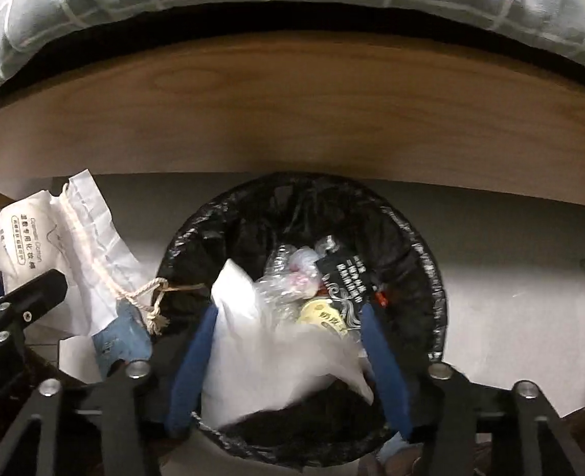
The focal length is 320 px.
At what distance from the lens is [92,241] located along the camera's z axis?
164mm

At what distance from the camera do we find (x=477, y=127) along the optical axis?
0.18m

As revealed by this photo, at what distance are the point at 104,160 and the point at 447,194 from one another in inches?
21.48

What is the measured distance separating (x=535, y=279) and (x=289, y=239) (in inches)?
19.31

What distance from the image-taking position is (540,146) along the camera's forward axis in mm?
183

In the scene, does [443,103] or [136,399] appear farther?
[443,103]

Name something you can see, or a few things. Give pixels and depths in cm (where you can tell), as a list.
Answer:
- black-lined bin (413, 256): 27.8 cm
- limp white plastic bag (244, 349)

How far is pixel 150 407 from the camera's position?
0.208ft

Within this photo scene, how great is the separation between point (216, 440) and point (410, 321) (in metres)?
0.23

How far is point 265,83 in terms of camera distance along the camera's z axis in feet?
0.59

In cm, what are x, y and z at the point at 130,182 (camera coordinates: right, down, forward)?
(-35.5, -12.0, 61.7)

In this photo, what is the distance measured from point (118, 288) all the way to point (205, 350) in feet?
0.28

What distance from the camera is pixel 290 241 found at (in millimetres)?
381

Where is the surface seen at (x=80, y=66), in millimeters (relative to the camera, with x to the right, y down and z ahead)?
(-153, -122, 163)

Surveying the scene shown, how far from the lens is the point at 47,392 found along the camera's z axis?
0.186 ft

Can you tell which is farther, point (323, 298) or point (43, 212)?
point (323, 298)

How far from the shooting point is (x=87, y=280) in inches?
6.03

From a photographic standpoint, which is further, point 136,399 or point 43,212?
point 43,212
